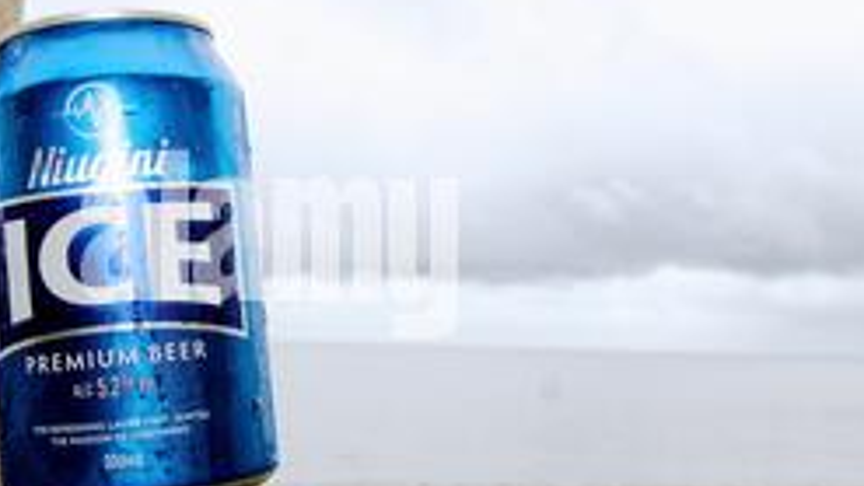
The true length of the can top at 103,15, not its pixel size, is 5.2 cm.
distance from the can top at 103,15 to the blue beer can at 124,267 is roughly 7.2 cm
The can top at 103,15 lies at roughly 35.9 cm from the camera.
